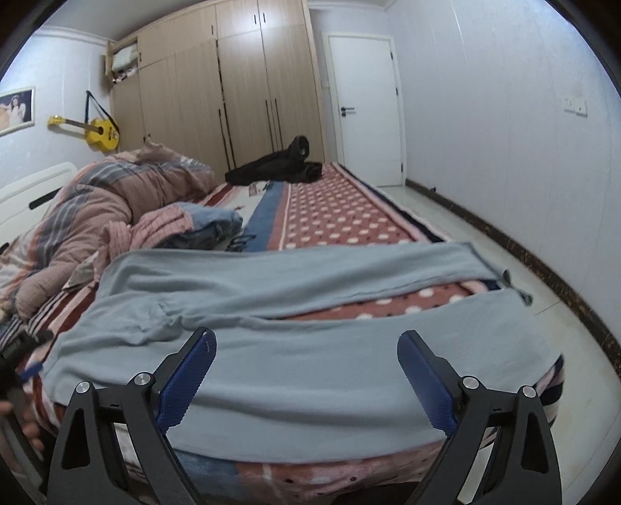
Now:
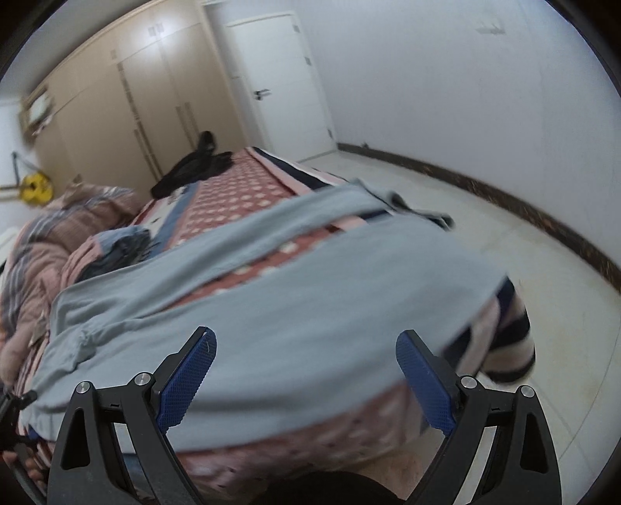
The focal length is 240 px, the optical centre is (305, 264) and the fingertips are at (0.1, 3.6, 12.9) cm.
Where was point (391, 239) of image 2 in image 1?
[505, 308]
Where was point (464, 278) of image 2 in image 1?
[539, 348]
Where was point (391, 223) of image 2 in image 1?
[503, 293]
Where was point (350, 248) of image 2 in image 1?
[481, 308]
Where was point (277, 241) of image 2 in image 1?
[415, 282]
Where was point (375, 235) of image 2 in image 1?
[496, 303]
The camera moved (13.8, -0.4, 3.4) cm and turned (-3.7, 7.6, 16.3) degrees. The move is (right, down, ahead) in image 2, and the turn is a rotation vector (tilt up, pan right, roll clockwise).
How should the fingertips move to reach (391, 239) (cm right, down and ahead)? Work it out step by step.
In image 1: (505, 308)
Lens distortion: too large to triangulate
Depth by eye ≈ 21.0 cm
Right of the camera ≈ 7.9 cm
Down from the camera ≈ -2.3 cm
Offset = (right, down, depth) - fingertips = (7.9, -2.3, 21.0) - (0.1, 3.6, 12.9) = (7.8, -5.9, 8.1) cm
Between the fingers? no
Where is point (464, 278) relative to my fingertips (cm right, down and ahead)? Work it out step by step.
In image 1: (539, 348)
Lens distortion: too large to triangulate
Depth by eye ≈ 17.4 cm
Right of the camera ≈ 13.7 cm
Down from the camera ≈ 1.2 cm
Offset = (right, down, depth) - fingertips = (13.7, 1.2, 17.4) - (0.1, 3.6, 12.9) = (13.6, -2.4, 4.5) cm
Between the fingers? no
